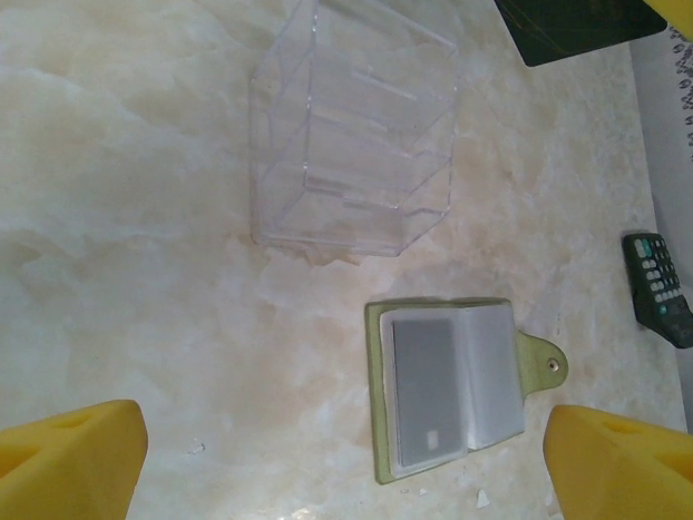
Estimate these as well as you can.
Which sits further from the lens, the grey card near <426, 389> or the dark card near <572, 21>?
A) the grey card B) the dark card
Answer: A) the grey card
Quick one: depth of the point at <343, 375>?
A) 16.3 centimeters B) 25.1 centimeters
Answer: B) 25.1 centimeters
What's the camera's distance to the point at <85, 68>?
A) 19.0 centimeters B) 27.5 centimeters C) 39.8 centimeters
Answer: A) 19.0 centimeters
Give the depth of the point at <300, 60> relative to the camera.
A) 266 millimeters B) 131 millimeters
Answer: A) 266 millimeters
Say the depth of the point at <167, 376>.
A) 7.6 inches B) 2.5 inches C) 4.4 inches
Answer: A) 7.6 inches
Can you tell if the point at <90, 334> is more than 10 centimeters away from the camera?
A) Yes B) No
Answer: A) Yes
